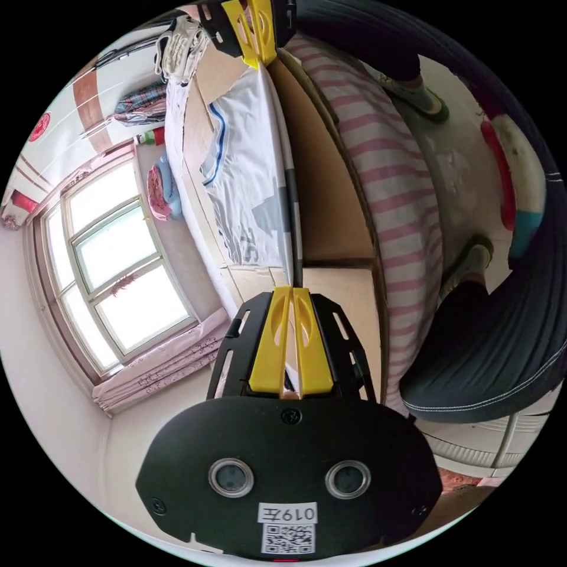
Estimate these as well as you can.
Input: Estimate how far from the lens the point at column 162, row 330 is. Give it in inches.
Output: Maybe 87.4 in.
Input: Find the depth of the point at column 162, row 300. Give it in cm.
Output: Around 224.2 cm.
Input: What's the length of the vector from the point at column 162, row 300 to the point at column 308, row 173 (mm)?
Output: Close to 2909 mm.
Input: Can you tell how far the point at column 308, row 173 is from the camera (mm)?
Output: Around 190 mm.
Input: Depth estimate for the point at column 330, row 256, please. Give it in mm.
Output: It's 240 mm away.
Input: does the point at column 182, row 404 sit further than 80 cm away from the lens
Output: yes
